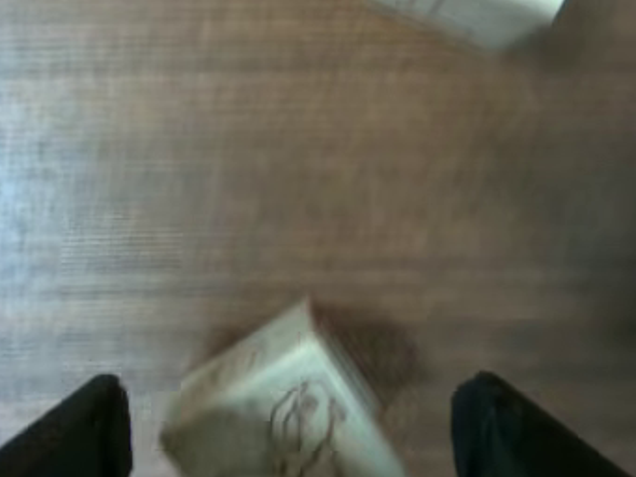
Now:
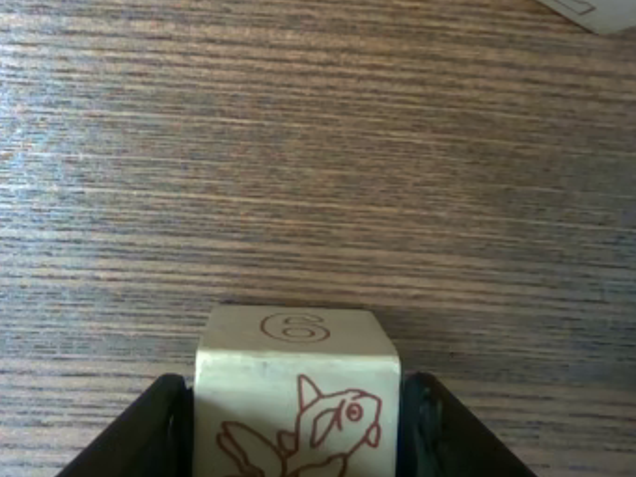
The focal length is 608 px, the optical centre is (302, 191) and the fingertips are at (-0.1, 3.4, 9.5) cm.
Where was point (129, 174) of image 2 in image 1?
[63, 221]
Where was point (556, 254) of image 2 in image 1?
[475, 260]
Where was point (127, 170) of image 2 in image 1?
[61, 217]
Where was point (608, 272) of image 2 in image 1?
[528, 272]
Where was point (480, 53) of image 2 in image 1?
[380, 78]
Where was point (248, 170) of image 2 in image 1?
[175, 207]
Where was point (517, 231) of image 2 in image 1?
[435, 242]
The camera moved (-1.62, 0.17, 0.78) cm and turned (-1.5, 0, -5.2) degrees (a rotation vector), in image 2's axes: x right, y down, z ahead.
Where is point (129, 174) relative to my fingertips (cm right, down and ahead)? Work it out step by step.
In image 1: (63, 221)
Lens distortion: small
Without the rotation = (63, 221) rotated by (1.5, 0, 5.2) degrees = (62, 183)
Parallax in x = 62 - 129 = -67 px
Pixels from centre = 62 - 302 = -240 px
Depth = (focal length × move right - pixels from centre × move ahead) / parallax = (608 × (-1.62) - (-240) × 0.78) / (-67) = (-984.96 - (-187.2)) / (-67) = -797.76 / (-67) = 11.9 cm
Right of the camera = (x - centre x) × depth / focal length = (129 - 302) × 11.9 / 608 = -3.4 cm
Down from the camera = (y - centre y) × depth / focal length = (174 - 191) × 11.9 / 608 = -0.3 cm
Offset = (right, down, depth) - fingertips = (-3.4, -0.3, 11.9) - (-0.1, 3.4, 9.5) = (-3.3, -3.7, 2.4) cm
Between the fingers? no
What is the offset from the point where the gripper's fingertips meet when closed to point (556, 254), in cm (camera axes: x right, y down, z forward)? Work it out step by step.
In image 1: (475, 260)
Lens distortion: small
Without the rotation = (475, 260) rotated by (1.5, 0, 5.2) degrees = (468, 259)
Parallax in x = 468 - 556 = -88 px
Pixels from centre = 468 - 302 = 166 px
Depth = (focal length × move right - pixels from centre × move ahead) / parallax = (608 × (-1.62) - 166 × 0.78) / (-88) = (-984.96 - 129.48) / (-88) = -1114.44 / (-88) = 12.7 cm
Right of the camera = (x - centre x) × depth / focal length = (556 - 302) × 12.7 / 608 = 5.3 cm
Down from the camera = (y - centre y) × depth / focal length = (254 - 191) × 12.7 / 608 = 1.3 cm
Offset = (right, down, depth) - fingertips = (5.3, 1.3, 12.7) - (-0.1, 3.4, 9.5) = (5.4, -2.1, 3.2) cm
Between the fingers? no
